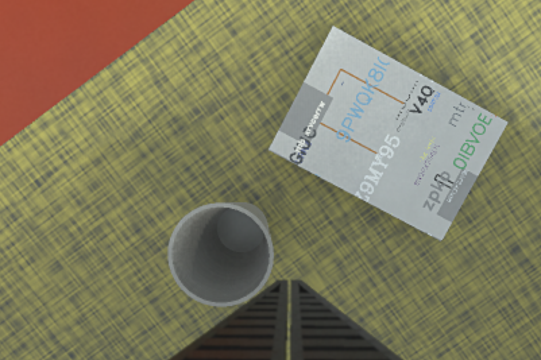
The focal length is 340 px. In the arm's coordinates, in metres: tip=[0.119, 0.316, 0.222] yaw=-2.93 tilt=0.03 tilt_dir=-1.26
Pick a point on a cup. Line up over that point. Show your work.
Cup: pixel (221, 252)
Spot straight below the gripper: (291, 217)
Error right in the image ≈ -0.067 m
Error up in the image ≈ -0.032 m
Image right, in the arm's axes = (cos(yaw), sin(yaw)) = (cos(-2.93), sin(-2.93)) = (-0.978, -0.210)
Image up, in the arm's axes = (-sin(yaw), cos(yaw)) = (0.210, -0.978)
Move = error right · image right + error up · image up = -0.067 · (-0.978, -0.210) + (-0.032) · (0.210, -0.978) = (0.059, 0.045) m
Goal = tip + move = (0.119, 0.316) + (0.059, 0.045) = (0.178, 0.361) m
Length of the move = √(0.059² + 0.045²) = 0.074 m
Lined up before moving (within 0.02 m)? 0.074 ≥ 0.02, so no
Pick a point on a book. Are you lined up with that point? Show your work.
Book: pixel (387, 134)
Spot straight below the gripper: (291, 217)
Error right in the image ≈ 0.090 m
Error up in the image ≈ 0.084 m
Image right, in the arm's axes = (cos(yaw), sin(yaw)) = (cos(-2.93), sin(-2.93)) = (-0.978, -0.210)
Image up, in the arm's axes = (-sin(yaw), cos(yaw)) = (0.210, -0.978)
Move = error right · image right + error up · image up = 0.090 · (-0.978, -0.210) + 0.084 · (0.210, -0.978) = (-0.070, -0.101) m
Goal = tip + move = (0.119, 0.316) + (-0.070, -0.101) = (0.049, 0.215) m
Length of the move = √((-0.070)² + (-0.101)²) = 0.123 m
Lined up (within 0.02 m)? 0.123 ≥ 0.02, so no
